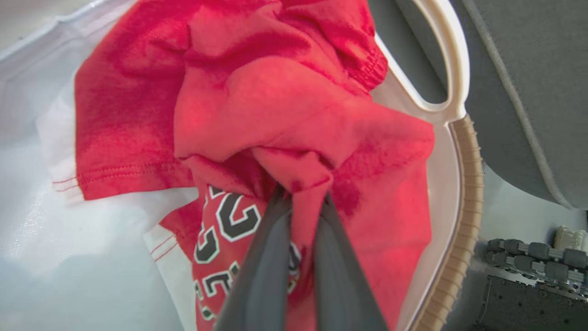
The real-world distance between the surface at x=59, y=253 and the surface at x=496, y=39 is approximately 39.1 cm.
In this image, the depth of the surface at x=111, y=273 is roughly 14.1 cm.
The estimated depth of the surface at x=431, y=257 from the camera is 13.1 cm.
From the look of it, the surface at x=496, y=39 is 20.8 cm from the camera.
